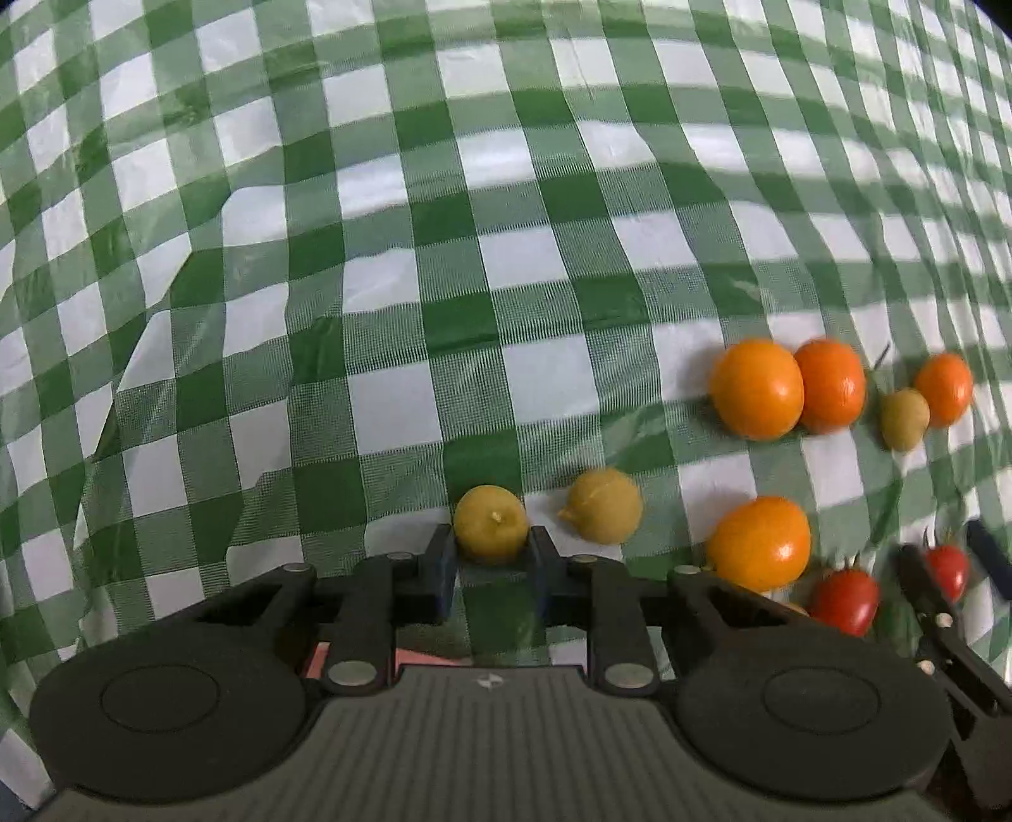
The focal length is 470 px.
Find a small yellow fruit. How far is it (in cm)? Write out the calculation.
Pixel: (491, 520)
Edge pixels: (487, 484), (494, 561)
Span in the image = √((494 - 487)² + (561 - 484)²) = 77 px
True span ≈ 2.4 cm
Depth = focal length × true span / span in the image = 470 × 2.4 / 77 = 14.6 cm
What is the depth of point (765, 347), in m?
0.151
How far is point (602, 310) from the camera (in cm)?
18.2
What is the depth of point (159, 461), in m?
0.166
